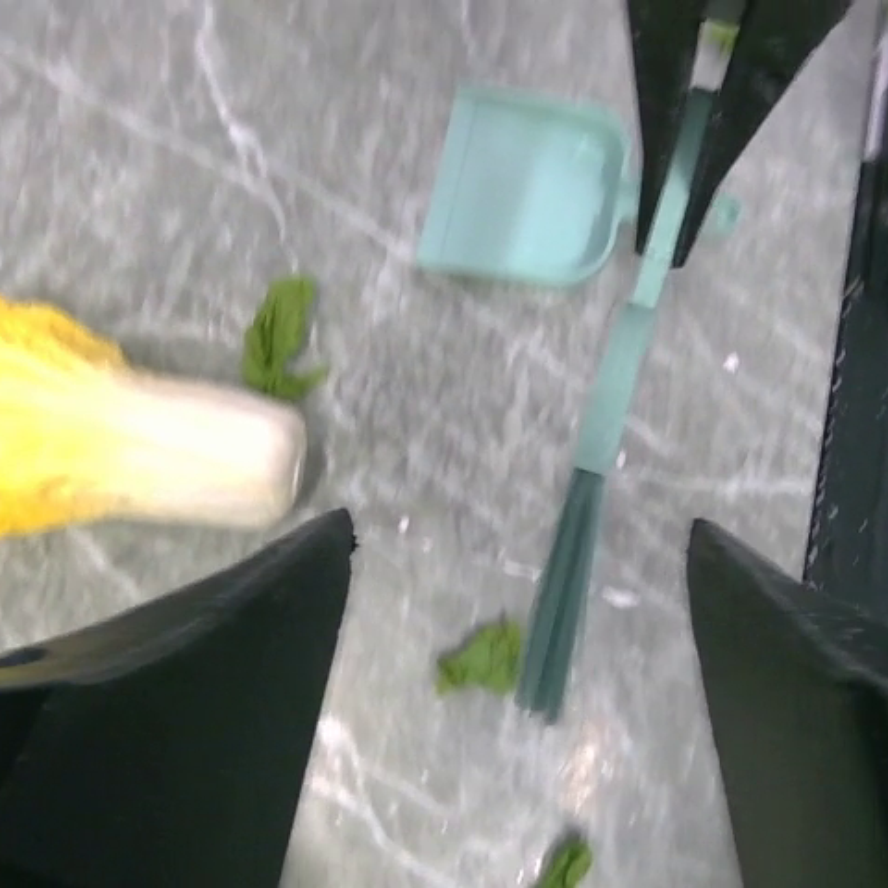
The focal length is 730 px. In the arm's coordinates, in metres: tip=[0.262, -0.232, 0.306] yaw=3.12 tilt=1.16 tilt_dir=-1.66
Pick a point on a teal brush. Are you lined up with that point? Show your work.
Teal brush: pixel (563, 583)
Going straight down, the gripper lands at: (467, 609)
Error right in the image ≈ 0.017 m
Error up in the image ≈ -0.005 m (measured in the arm's xy plane; from this camera angle, the point appears above the landing spot)
Image right, in the arm's axes = (cos(yaw), sin(yaw)) = (cos(3.12), sin(3.12)) = (-1.000, 0.022)
Image up, in the arm's axes = (-sin(yaw), cos(yaw)) = (-0.022, -1.000)
Move = error right × image right + error up × image up = 0.017 × (-1.000, 0.022) + (-0.005) × (-0.022, -1.000) = (-0.017, 0.005) m
Goal = tip + move = (0.262, -0.232) + (-0.017, 0.005) = (0.245, -0.227) m
Length of the move = √((-0.017)² + 0.005²) = 0.018 m
Lined up (within 0.02 m)? 0.018 < 0.02, so yes
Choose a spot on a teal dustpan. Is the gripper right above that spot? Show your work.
Teal dustpan: pixel (535, 189)
Going straight down, the gripper lands at: (467, 609)
Error right in the image ≈ 0.035 m
Error up in the image ≈ 0.287 m
Image right, in the arm's axes = (cos(yaw), sin(yaw)) = (cos(3.12), sin(3.12)) = (-1.000, 0.022)
Image up, in the arm's axes = (-sin(yaw), cos(yaw)) = (-0.022, -1.000)
Move = error right × image right + error up × image up = 0.035 × (-1.000, 0.022) + 0.287 × (-0.022, -1.000) = (-0.041, -0.286) m
Goal = tip + move = (0.262, -0.232) + (-0.041, -0.286) = (0.221, -0.518) m
Length of the move = √((-0.041)² + (-0.286)²) = 0.289 m
Lined up (within 0.02 m)? 0.289 ≥ 0.02, so no
